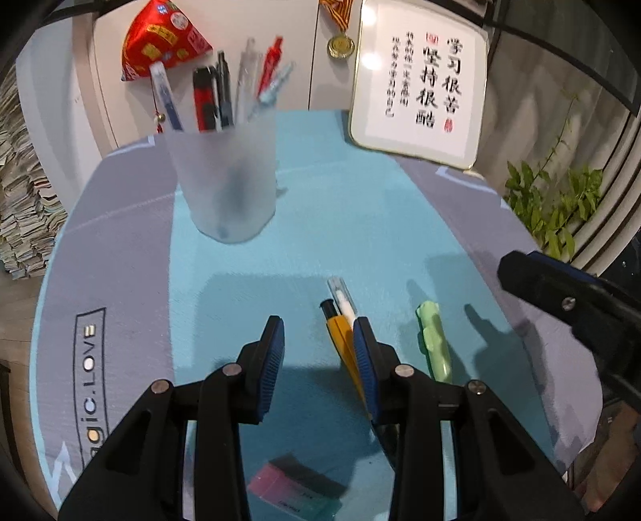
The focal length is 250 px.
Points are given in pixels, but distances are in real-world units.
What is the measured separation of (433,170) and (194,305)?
12.01 inches

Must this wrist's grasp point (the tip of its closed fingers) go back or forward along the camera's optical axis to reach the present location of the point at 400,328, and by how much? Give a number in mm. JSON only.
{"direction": "forward", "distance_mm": 25}

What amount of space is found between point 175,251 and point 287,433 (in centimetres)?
15.5

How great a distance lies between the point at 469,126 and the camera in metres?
0.262

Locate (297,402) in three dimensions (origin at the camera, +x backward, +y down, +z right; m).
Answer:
(-0.122, 0.080, -0.014)

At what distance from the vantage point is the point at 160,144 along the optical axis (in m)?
0.273

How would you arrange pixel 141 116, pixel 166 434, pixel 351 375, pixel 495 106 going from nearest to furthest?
1. pixel 166 434
2. pixel 351 375
3. pixel 141 116
4. pixel 495 106

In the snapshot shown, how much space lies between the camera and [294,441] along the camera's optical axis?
0.108 metres

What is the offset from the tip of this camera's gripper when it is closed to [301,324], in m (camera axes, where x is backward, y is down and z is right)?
(-0.021, 0.005, -0.013)

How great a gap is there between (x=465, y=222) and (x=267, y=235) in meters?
0.201

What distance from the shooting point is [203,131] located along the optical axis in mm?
145

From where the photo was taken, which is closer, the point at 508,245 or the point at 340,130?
the point at 508,245

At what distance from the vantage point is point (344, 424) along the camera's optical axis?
11.6 cm

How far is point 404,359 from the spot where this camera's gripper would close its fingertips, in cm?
6.1

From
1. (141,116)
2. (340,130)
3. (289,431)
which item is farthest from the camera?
(141,116)

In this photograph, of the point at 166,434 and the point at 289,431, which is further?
the point at 289,431

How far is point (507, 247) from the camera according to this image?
217 mm

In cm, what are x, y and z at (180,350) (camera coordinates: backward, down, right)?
(-13.0, 5.6, -9.0)

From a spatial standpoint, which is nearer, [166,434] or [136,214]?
[166,434]

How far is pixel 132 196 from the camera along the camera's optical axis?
0.205 metres

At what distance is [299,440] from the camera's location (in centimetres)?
10.9

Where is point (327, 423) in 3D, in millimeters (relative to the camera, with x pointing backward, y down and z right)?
(-116, 90, 3)

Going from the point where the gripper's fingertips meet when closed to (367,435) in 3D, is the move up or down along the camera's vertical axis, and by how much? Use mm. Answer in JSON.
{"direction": "down", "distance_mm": 64}

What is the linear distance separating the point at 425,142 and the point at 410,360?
0.273 metres

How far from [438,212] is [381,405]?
220 millimetres

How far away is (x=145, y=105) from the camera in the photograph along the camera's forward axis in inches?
14.80

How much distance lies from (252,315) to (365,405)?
89 mm
